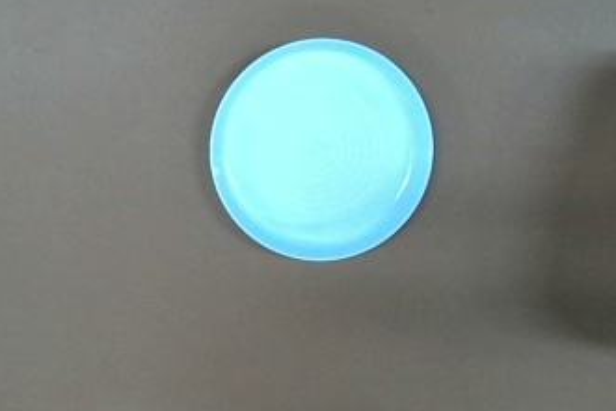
From the image, the width of the light blue plate at <324, 129> is estimated at 7.3 inches.
